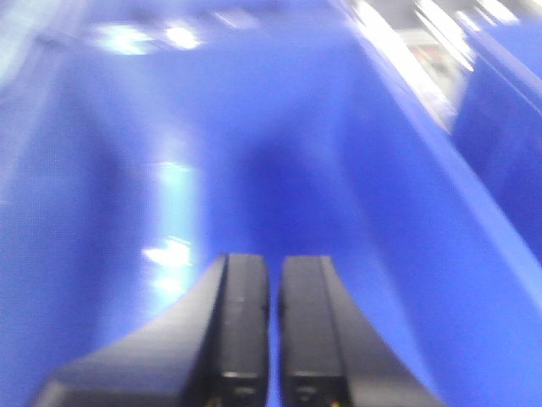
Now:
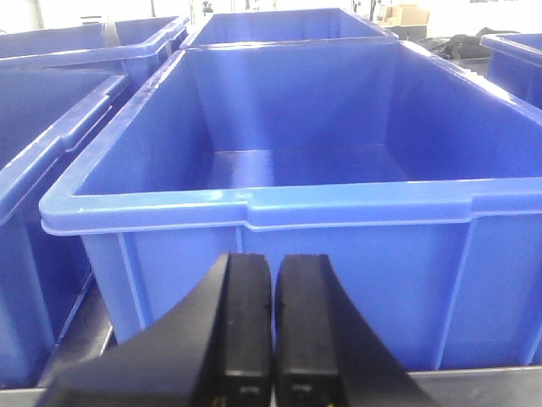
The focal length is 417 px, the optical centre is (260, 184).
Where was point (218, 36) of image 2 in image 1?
out of view
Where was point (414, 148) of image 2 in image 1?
[372, 194]
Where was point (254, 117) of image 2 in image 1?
[174, 128]
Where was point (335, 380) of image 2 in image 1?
on the gripper
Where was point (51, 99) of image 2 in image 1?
out of view
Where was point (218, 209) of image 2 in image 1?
out of view
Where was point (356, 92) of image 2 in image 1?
[304, 99]
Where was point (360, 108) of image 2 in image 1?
[308, 117]
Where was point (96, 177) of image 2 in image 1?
out of view
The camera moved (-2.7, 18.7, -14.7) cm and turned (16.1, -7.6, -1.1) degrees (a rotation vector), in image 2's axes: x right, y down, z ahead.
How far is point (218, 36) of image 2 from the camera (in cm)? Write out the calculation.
Match in image 1: out of view, so can't triangulate
Depth by eye ≈ 101.1 cm
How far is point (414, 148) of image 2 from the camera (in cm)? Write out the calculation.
Match in image 1: (372, 194)
Lens distortion: small
With the camera's turn undone = (372, 194) rotated by (-16.1, 7.6, 1.1) degrees = (440, 322)
Disparity in y = 322 - 148 = 174 px
Pixels from centre = 322 - 184 = 138 px
Depth = (focal length · move down - pixels from centre · move ahead) / disparity = (417 · 18.7 - 138 · (-14.7)) / 174 = (7797.9 - (-2028.6)) / 174 = 9826.5 / 174 = 56.5 cm
